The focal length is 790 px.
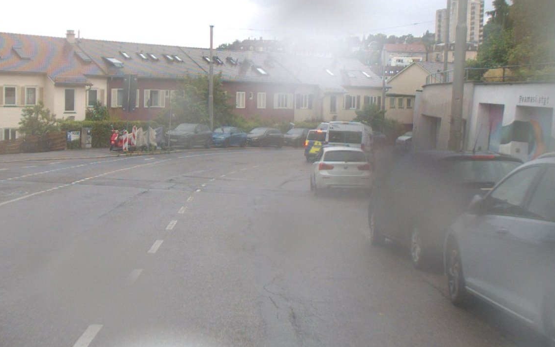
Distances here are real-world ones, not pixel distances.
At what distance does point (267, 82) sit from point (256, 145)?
677 inches

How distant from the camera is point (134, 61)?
221ft

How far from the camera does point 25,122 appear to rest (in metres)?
50.3

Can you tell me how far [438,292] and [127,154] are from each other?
35.9 metres

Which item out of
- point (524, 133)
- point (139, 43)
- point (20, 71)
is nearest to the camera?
point (524, 133)

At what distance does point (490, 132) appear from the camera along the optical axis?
22.8 metres

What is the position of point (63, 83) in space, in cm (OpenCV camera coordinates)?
(-1595, -637, 5832)

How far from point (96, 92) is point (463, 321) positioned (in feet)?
193

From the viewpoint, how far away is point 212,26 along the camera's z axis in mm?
59492

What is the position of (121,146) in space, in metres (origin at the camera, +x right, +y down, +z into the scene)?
(-8.86, -1.43, 44.75)

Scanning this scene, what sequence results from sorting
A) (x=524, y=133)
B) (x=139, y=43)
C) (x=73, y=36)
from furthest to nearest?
(x=139, y=43)
(x=73, y=36)
(x=524, y=133)

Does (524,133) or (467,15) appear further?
(467,15)

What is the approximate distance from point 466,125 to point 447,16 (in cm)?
2932

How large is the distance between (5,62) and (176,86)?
16328mm

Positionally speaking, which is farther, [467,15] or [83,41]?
[83,41]

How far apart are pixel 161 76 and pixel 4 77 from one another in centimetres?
1486

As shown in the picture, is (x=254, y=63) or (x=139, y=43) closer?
(x=139, y=43)

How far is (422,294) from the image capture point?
27.9 feet

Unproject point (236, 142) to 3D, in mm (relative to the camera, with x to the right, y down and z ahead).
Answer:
(-2950, -2138, 57403)

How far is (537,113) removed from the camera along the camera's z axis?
19158 mm

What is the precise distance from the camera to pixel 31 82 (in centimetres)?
5789

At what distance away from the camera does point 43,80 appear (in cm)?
5872

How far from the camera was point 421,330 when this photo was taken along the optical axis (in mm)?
6768
